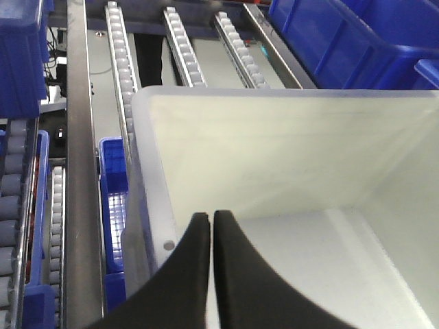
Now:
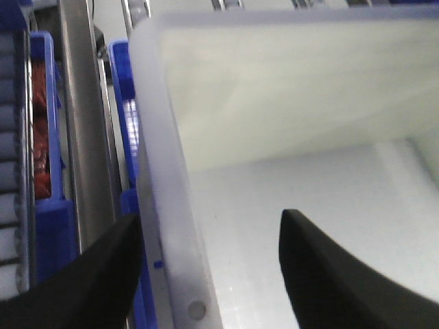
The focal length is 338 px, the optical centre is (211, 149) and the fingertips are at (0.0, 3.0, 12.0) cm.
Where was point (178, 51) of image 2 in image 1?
[161, 111]
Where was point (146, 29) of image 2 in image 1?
[140, 93]
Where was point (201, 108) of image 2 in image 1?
[177, 160]
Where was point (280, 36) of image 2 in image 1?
[234, 104]
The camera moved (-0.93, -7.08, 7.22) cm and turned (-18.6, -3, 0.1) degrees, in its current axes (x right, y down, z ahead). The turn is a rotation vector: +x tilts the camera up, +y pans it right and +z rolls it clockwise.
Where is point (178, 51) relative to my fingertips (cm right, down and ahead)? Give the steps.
Same point in image 1: (161, 111)
Lens distortion: small
Without the rotation = (161, 111) rotated by (18.6, 3, -0.1) degrees = (175, -8)
Shift in y = -8 - 51 = -59 px
Pixels from centre = -8 - 149 = -157 px
Depth = (focal length × move down - pixels from centre × move ahead) / shift = (338 × (-7.08) - (-157) × 7.22) / (-59) = (-2393.04 - (-1133.54)) / (-59) = -1259.5 / (-59) = 21.3 cm
Right of the camera = (x - centre x) × depth / focal length = (178 - 211) × 21.3 / 338 = -2.1 cm
Down from the camera = (y - centre y) × depth / focal length = (51 - 149) × 21.3 / 338 = -6.2 cm
From the fingertips = (right, down, depth) - fingertips = (-2.1, -6.2, 21.3) - (0.0, 3.0, 12.0) = (-2.1, -9.2, 9.3) cm
Would the fingertips close on that exact spot? no
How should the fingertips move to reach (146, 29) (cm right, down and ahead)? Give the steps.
Same point in image 1: (140, 93)
Lens distortion: small
Without the rotation = (140, 93) rotated by (18.6, 3, -0.1) degrees = (151, -29)
Shift in y = -29 - 29 = -58 px
Pixels from centre = -29 - 149 = -178 px
Depth = (focal length × move down - pixels from centre × move ahead) / shift = (338 × (-7.08) - (-178) × 7.22) / (-58) = (-2393.04 - (-1285.16)) / (-58) = -1107.88 / (-58) = 19.1 cm
Right of the camera = (x - centre x) × depth / focal length = (146 - 211) × 19.1 / 338 = -3.7 cm
Down from the camera = (y - centre y) × depth / focal length = (29 - 149) × 19.1 / 338 = -6.8 cm
From the fingertips = (right, down, depth) - fingertips = (-3.7, -6.8, 19.1) - (0.0, 3.0, 12.0) = (-3.7, -9.8, 7.1) cm
Would the fingertips close on that exact spot? no
